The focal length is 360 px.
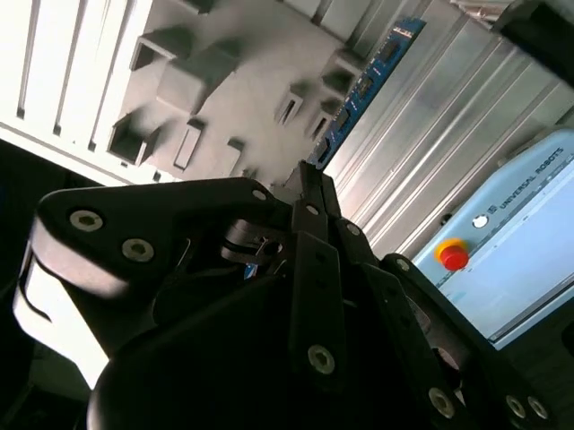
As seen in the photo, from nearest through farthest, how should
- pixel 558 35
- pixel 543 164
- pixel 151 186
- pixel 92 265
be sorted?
pixel 92 265, pixel 151 186, pixel 558 35, pixel 543 164

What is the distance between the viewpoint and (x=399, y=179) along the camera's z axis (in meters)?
0.417

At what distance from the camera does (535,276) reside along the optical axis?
46.0 cm

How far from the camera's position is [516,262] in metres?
0.440

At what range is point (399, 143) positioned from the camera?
1.293 ft

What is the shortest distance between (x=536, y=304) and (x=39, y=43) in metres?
0.685

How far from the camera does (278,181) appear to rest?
0.418m

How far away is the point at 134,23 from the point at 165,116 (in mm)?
91

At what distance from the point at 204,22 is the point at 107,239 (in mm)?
319

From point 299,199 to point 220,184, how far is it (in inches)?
1.36

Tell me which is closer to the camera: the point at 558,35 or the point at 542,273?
the point at 558,35

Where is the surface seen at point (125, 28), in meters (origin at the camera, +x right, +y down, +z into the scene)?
(-0.156, -0.179, 0.342)

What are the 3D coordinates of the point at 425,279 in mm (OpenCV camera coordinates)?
(49, 23, 123)

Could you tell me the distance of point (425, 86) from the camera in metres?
0.359

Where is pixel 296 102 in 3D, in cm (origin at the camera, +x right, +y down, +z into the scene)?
(1.0, -10.6, 34.3)

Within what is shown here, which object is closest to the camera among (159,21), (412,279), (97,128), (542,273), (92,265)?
(92,265)

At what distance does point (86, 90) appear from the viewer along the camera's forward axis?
0.375m

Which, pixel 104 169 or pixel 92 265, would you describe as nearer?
pixel 92 265

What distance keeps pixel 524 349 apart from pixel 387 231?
6.650ft

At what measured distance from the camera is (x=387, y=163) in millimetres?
407

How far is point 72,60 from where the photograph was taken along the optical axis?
35.9 cm

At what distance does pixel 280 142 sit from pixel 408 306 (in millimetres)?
317
